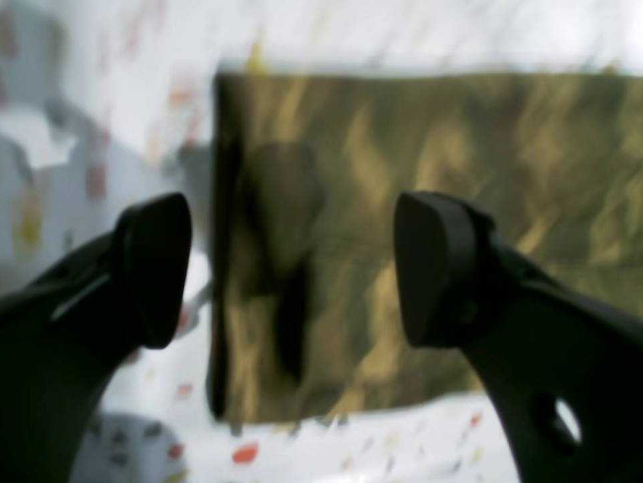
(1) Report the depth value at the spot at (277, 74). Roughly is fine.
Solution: 16 cm
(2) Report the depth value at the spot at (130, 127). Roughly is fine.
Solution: 15 cm
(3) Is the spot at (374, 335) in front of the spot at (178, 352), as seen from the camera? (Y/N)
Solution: N
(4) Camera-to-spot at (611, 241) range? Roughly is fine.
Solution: 22 cm
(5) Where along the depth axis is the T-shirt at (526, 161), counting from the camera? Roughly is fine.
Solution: 21 cm
